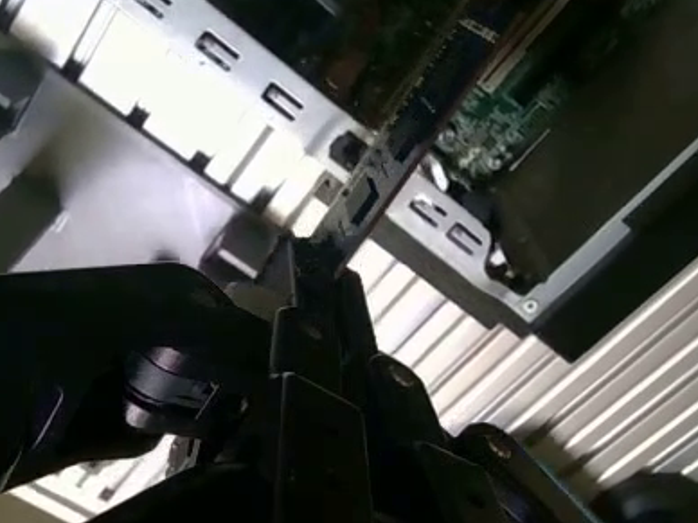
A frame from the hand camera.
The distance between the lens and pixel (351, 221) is 0.157 metres.
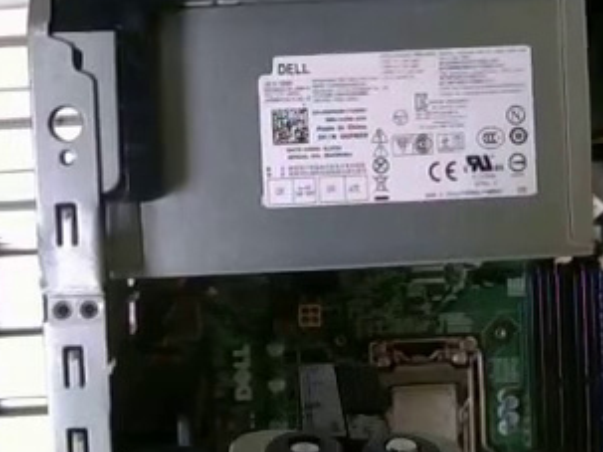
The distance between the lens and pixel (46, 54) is 0.202 metres.
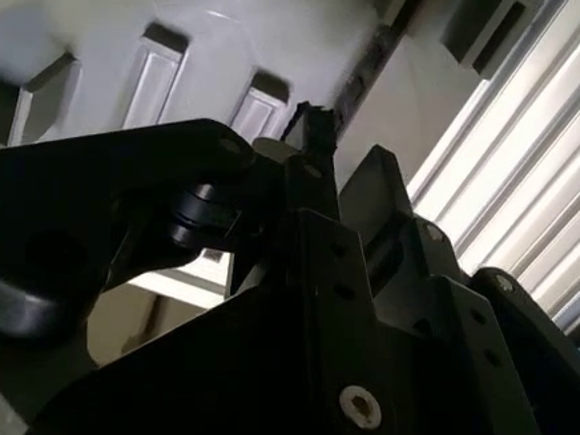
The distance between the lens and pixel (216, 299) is 0.309 metres.
